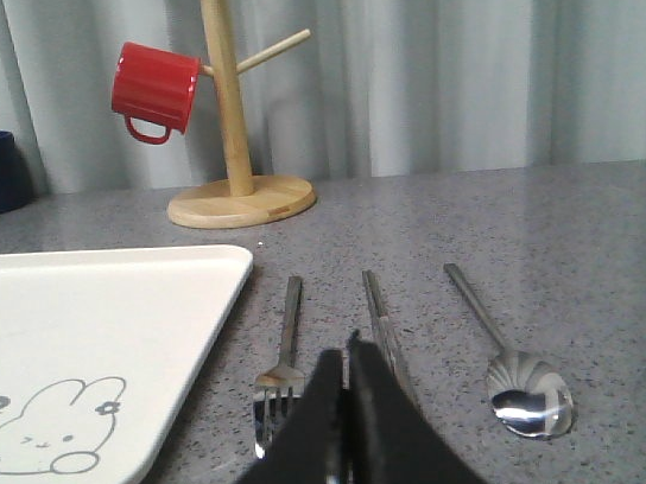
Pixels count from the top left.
If you stretched a string from the point at (620, 248) straight to the point at (491, 243), how long would it be? A rough figure will do.
Answer:
9 cm
The fork is how far from the camera? A rough figure will do.
Answer:
29 cm
